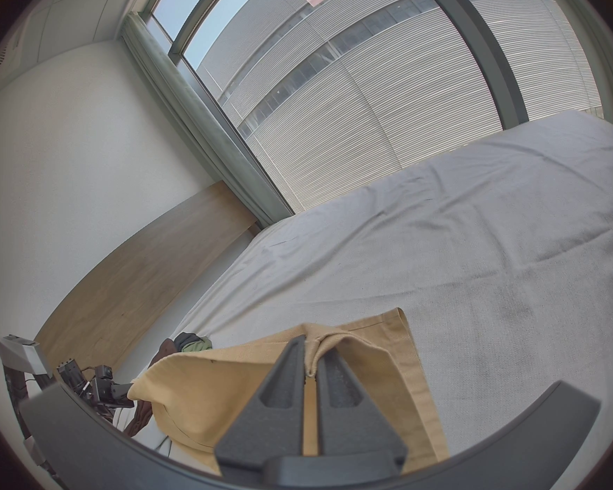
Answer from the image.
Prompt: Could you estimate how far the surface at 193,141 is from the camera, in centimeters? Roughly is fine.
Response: 101 centimeters

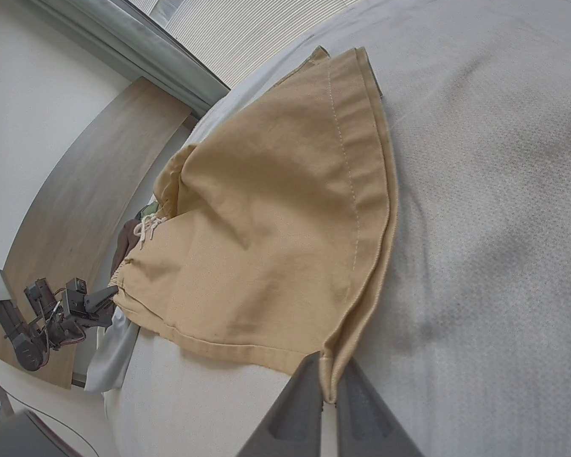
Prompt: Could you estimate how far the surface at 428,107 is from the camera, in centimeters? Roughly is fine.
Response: 10 centimeters

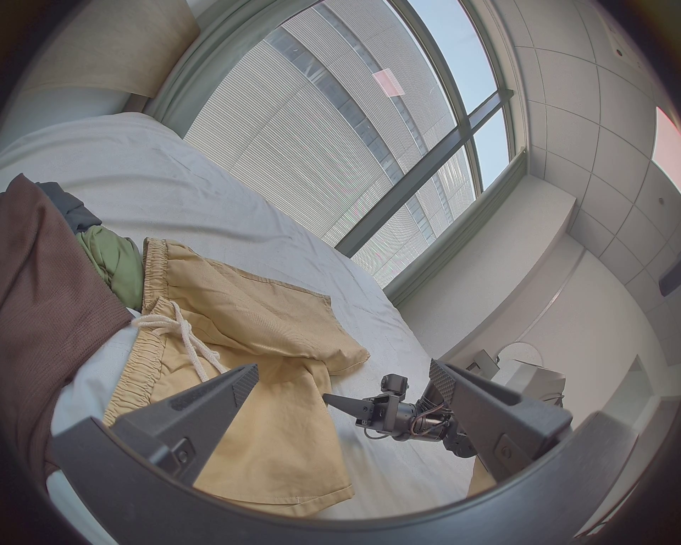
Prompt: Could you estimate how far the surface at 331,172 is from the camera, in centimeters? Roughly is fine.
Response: 114 centimeters

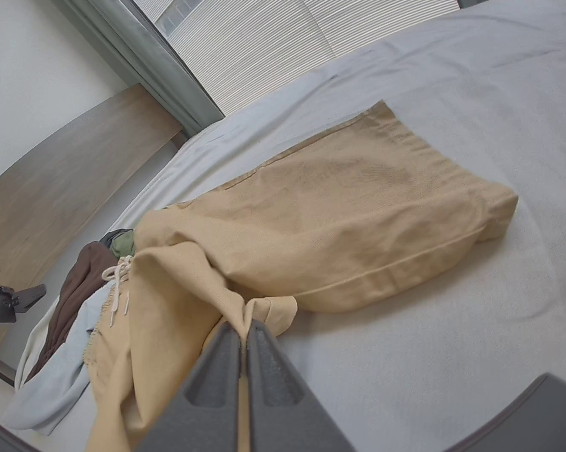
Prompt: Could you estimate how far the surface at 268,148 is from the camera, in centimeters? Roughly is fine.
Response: 40 centimeters

